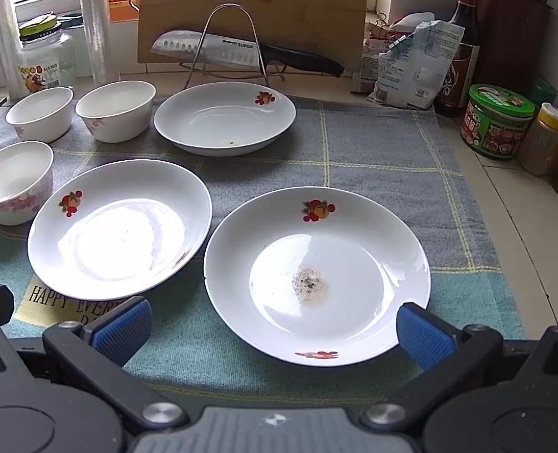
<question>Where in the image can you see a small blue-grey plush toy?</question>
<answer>Not in frame</answer>
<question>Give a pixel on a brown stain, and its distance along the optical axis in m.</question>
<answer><311, 285>, 0.312 m</answer>
